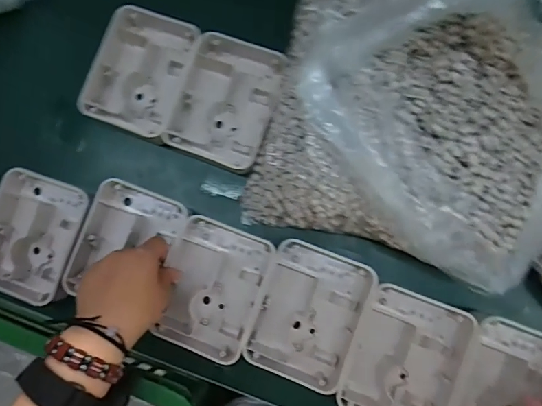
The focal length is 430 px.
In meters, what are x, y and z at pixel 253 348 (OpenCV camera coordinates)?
(-0.018, 0.144, 0.420)

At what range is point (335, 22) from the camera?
0.36 m

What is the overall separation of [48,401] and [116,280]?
101mm

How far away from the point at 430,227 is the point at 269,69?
242 millimetres

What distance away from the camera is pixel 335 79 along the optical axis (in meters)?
0.37

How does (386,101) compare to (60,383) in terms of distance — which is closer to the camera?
(60,383)

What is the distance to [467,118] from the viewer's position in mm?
413

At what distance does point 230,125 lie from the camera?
1.543ft

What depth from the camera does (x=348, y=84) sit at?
37.6 centimetres

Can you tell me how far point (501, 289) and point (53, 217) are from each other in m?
0.46

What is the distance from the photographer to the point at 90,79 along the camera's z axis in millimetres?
451

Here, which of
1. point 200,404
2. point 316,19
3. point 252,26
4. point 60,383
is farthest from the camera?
point 252,26

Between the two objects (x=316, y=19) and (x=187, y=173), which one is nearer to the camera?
(x=316, y=19)

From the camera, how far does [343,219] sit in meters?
0.41

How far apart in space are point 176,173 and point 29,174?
0.16m

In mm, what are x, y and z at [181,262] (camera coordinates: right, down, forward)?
(-98, 65, 457)

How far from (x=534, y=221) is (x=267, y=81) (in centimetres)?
28.9

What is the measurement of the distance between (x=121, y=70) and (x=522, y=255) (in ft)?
1.44

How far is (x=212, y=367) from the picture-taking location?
1.516 feet

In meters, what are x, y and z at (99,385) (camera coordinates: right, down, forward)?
(-0.124, 0.132, 0.299)

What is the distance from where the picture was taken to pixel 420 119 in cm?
41.6

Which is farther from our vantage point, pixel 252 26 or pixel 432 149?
pixel 252 26

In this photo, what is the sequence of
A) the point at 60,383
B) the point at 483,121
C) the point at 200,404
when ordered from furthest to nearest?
the point at 200,404
the point at 483,121
the point at 60,383
